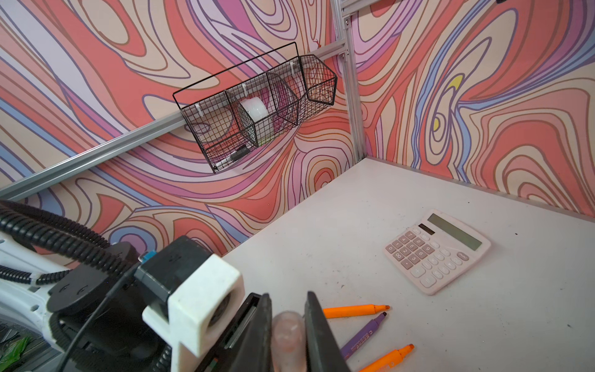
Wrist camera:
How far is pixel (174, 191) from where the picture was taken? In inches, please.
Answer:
22.6 inches
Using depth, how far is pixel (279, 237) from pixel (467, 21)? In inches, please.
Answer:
25.0 inches
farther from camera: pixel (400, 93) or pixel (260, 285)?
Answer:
pixel (400, 93)
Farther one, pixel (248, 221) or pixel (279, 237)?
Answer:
pixel (248, 221)
